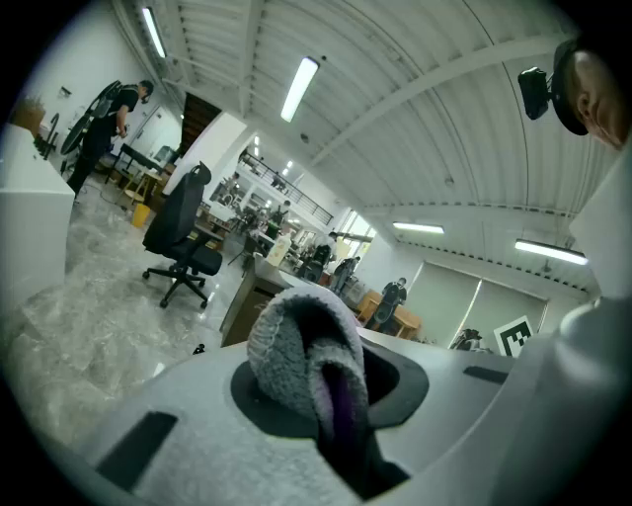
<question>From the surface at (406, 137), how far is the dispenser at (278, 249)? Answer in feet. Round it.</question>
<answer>~7 feet.</answer>
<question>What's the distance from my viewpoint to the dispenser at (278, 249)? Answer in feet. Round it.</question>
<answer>~4 feet.</answer>
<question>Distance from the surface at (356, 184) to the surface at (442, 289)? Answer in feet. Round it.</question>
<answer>~12 feet.</answer>
